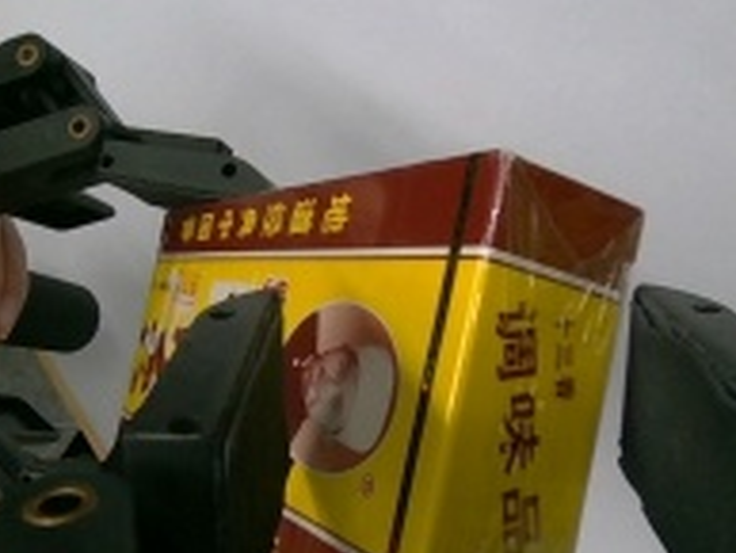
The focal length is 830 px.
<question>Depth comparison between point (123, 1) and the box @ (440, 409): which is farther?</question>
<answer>point (123, 1)</answer>
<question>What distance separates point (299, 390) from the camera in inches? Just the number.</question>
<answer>5</answer>
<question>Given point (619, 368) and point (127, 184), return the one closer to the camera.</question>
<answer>point (127, 184)</answer>
